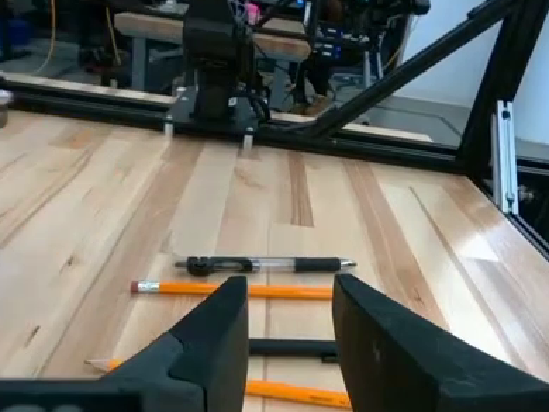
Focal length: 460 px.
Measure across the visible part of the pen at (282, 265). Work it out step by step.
Actual span ≈ 14.6 cm
Edge pixels: (175, 265), (354, 265)
Span in pixels = 354 - 175 = 179 px
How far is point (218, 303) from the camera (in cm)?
8.8
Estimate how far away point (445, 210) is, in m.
0.515
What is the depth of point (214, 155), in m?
0.565
